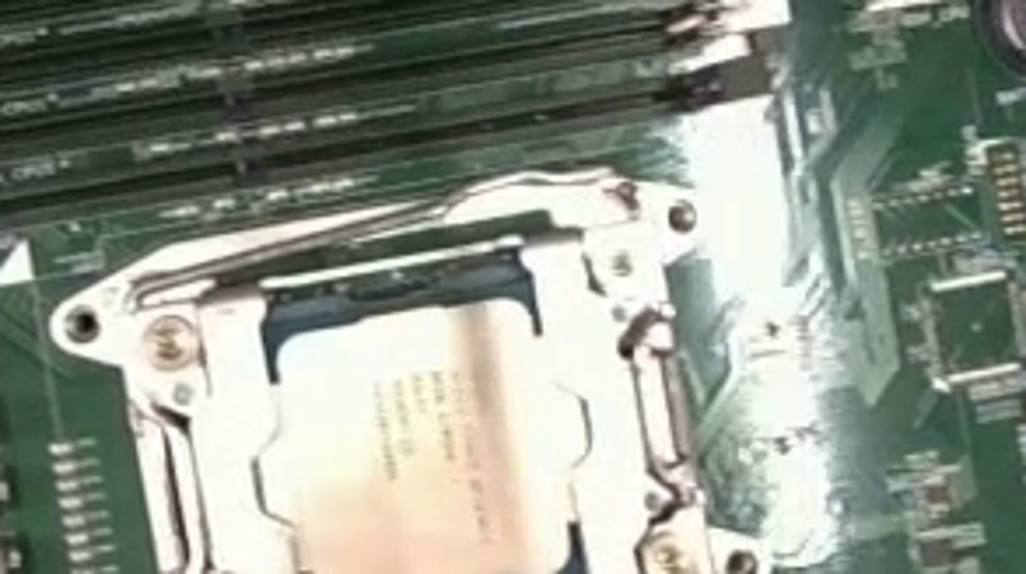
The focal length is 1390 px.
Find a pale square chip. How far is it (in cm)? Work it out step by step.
Pixel: (432, 439)
Endpoints: (269, 490), (584, 422)
Size in pixels = sqrt((584 - 269)**2 + (490 - 422)**2) = 322 px
Actual size ~ 4.9 cm
Distance from the camera = focal length * actual size / size in pixels = 1390 * 4.9 / 322 = 21.2 cm
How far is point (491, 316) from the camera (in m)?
0.21
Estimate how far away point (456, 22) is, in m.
0.21
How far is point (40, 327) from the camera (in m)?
0.21
